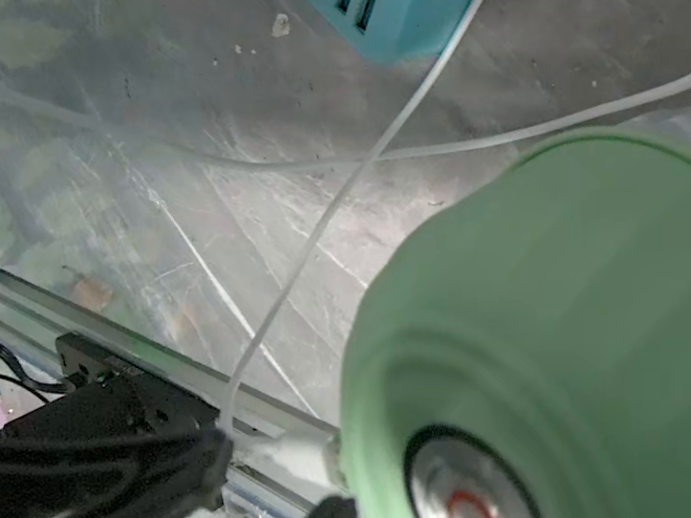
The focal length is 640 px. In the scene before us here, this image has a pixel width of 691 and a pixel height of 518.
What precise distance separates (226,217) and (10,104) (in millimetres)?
253

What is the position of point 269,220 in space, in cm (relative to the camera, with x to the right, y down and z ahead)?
(-3.3, -1.9, 34.4)

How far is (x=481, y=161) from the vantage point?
22.5 cm

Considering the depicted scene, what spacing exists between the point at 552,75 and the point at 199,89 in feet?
0.69

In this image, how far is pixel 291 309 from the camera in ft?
1.17

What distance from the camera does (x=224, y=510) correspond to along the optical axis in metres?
0.49

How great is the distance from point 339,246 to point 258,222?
6.1 cm

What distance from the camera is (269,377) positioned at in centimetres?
39.7

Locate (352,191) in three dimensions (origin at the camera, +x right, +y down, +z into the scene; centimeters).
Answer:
(0.5, -2.7, 28.8)

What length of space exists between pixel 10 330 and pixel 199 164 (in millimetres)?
402

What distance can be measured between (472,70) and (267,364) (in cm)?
22.6

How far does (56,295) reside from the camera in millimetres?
610

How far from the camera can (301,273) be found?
0.34m

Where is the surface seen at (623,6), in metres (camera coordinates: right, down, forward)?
(0.076, -0.066, 0.163)

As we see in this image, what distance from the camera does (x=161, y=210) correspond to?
42.9 centimetres

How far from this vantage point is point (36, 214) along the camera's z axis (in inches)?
23.00

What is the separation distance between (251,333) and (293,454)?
2.64 inches

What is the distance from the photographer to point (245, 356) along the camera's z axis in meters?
0.39
